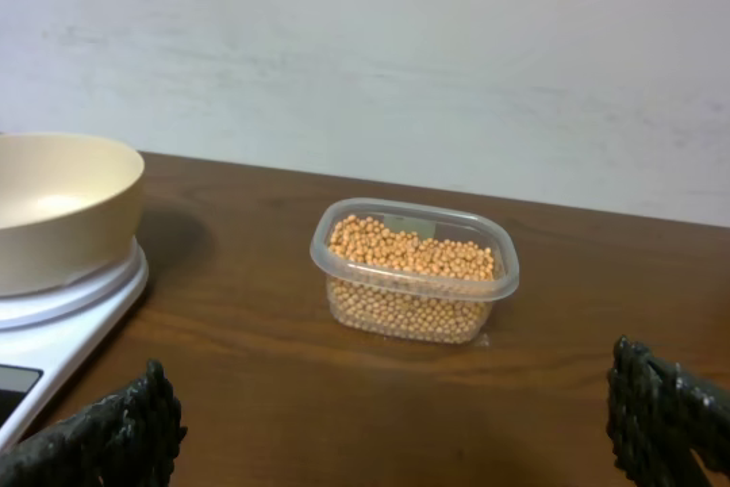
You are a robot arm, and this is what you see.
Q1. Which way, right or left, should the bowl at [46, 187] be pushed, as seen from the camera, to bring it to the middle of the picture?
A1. right

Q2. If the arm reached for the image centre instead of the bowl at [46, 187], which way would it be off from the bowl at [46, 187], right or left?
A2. right

